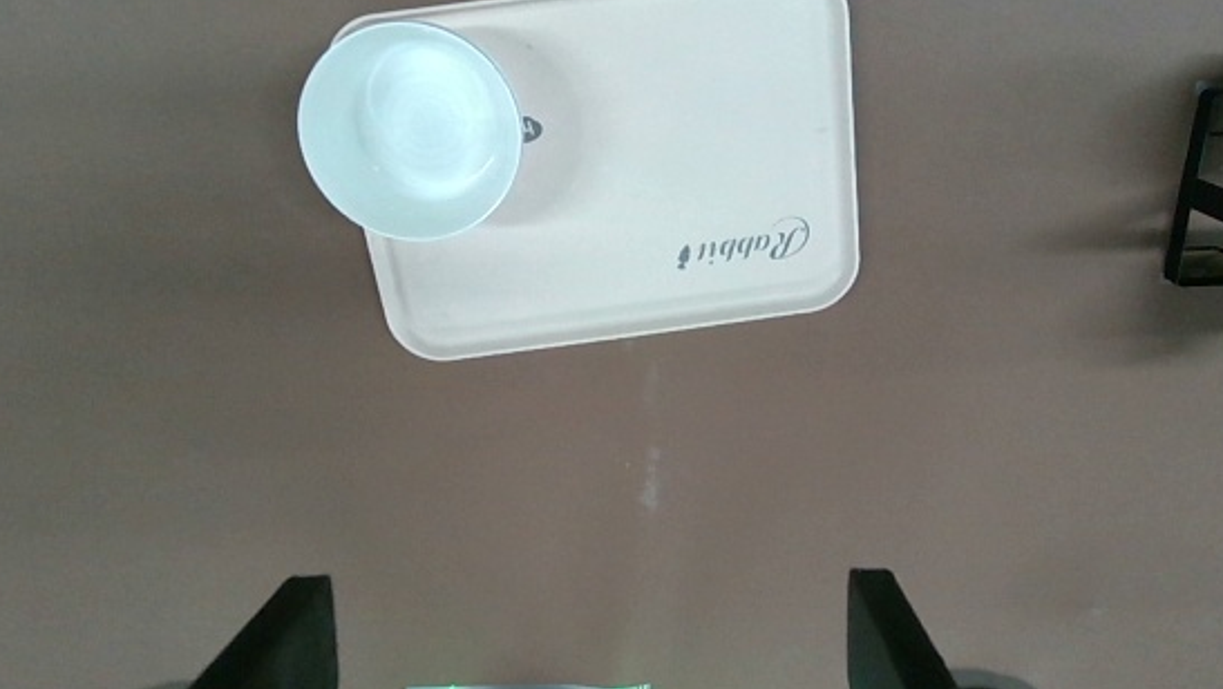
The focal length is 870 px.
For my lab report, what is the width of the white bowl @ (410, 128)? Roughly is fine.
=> 5 inches.
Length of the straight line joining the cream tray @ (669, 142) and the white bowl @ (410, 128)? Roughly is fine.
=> 6 inches.
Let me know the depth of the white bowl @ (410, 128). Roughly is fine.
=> 20 inches.
